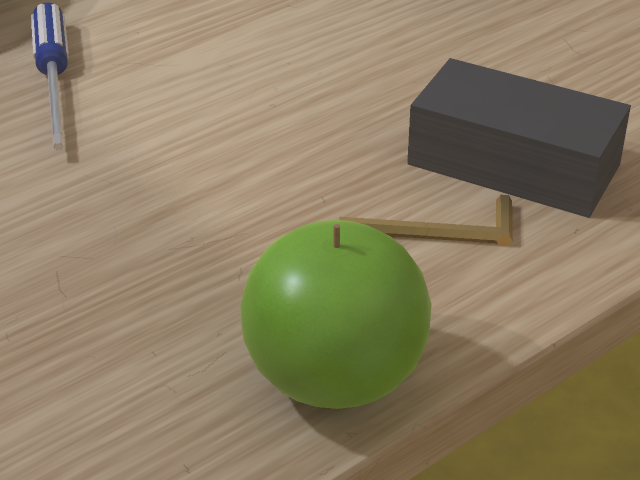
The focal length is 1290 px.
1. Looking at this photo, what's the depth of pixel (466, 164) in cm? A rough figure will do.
66
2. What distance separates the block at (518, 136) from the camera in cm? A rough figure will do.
64
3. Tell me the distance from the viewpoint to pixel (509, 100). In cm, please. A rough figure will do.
66
